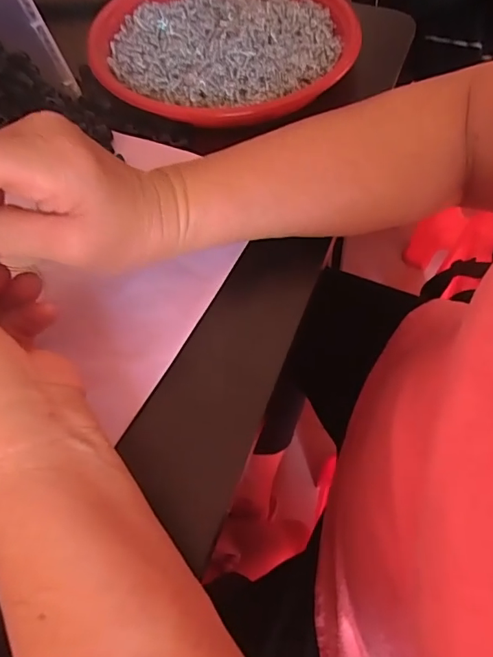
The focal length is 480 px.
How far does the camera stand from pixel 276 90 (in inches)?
16.16

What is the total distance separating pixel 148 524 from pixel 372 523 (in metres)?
0.154

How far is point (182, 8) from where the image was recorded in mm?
479

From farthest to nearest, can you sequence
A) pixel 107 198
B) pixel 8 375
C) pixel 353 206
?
1. pixel 353 206
2. pixel 107 198
3. pixel 8 375

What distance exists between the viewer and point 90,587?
0.595 feet

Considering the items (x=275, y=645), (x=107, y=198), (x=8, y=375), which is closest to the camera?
(x=8, y=375)

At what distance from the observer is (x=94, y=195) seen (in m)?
0.231

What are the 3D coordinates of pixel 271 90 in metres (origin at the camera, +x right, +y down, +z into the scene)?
(0.022, -0.203, 0.408)

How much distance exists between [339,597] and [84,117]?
1.368ft

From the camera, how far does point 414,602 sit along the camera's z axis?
8.16 inches

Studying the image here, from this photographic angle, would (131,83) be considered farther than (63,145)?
Yes

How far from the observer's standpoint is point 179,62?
43.2 cm

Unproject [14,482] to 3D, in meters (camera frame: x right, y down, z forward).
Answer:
(-0.086, 0.058, 0.191)

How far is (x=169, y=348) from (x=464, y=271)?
0.506 metres

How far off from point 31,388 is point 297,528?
734 millimetres

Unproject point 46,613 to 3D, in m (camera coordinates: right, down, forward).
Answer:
(-0.070, 0.100, 0.179)

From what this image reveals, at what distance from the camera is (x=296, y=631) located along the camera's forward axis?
40.0cm

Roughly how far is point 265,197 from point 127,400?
5.74 inches

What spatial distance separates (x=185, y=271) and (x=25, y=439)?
164 millimetres

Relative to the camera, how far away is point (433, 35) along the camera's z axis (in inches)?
32.39

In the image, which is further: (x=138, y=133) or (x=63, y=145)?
(x=138, y=133)

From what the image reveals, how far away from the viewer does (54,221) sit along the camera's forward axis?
0.238 metres

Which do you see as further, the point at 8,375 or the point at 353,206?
the point at 353,206
